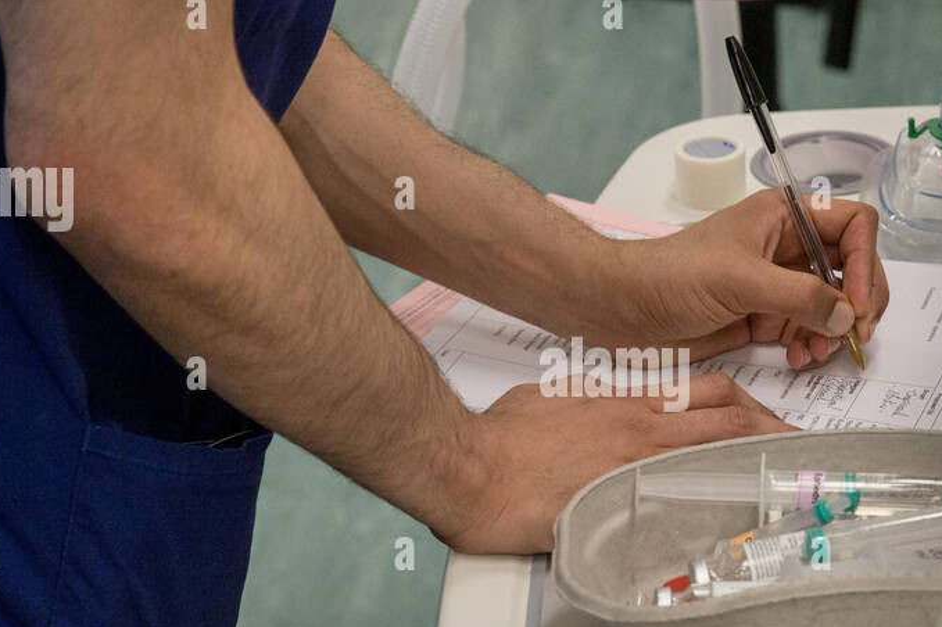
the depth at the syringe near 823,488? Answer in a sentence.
The photo places the syringe near 823,488 at a depth of 93.2 cm.
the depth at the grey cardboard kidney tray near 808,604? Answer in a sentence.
The photo places the grey cardboard kidney tray near 808,604 at a depth of 86.5 cm.
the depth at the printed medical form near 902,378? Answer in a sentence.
The photo places the printed medical form near 902,378 at a depth of 103.1 cm.
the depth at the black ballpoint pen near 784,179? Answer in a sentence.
The photo places the black ballpoint pen near 784,179 at a depth of 114.3 cm.
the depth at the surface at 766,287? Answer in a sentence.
The photo places the surface at 766,287 at a depth of 104.5 cm.
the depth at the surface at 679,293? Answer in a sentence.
The photo places the surface at 679,293 at a depth of 106.3 cm.
